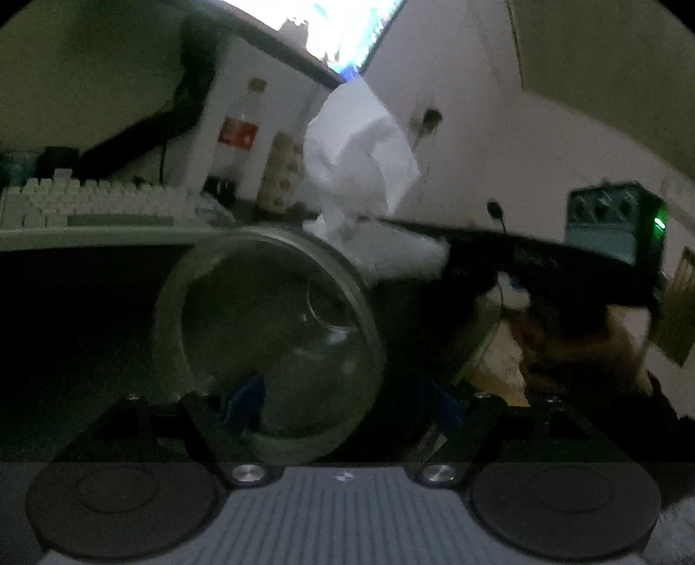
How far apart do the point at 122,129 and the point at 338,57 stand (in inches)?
14.54

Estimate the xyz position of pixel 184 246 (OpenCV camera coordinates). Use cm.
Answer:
(-16.9, -5.6, 30.9)

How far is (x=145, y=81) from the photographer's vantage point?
373 mm

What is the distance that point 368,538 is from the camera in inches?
1.69

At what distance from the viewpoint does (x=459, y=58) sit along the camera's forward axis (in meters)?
1.065

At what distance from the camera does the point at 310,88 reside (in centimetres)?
66.0

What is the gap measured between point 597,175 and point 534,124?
608mm

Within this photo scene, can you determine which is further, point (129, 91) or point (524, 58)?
point (524, 58)

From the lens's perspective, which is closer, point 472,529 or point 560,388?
point 472,529

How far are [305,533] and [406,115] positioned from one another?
1217 mm

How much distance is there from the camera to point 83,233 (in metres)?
0.205

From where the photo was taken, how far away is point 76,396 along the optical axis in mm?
103

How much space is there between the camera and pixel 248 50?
0.485 m

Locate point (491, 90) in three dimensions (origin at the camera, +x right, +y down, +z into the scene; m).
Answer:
(0.856, -1.221, 1.467)

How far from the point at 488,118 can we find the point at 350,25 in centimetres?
165.9

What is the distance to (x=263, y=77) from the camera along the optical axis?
21.68 inches

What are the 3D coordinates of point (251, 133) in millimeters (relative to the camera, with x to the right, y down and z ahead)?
(-152, -269, 461)

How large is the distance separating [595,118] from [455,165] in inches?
60.50

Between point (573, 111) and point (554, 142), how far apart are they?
38.6 cm

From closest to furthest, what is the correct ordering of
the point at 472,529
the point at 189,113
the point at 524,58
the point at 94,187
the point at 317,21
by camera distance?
the point at 472,529, the point at 94,187, the point at 317,21, the point at 189,113, the point at 524,58

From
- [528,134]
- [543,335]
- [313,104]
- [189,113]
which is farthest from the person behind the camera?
[528,134]

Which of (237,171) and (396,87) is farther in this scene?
(396,87)

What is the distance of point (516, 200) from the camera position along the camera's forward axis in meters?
2.006
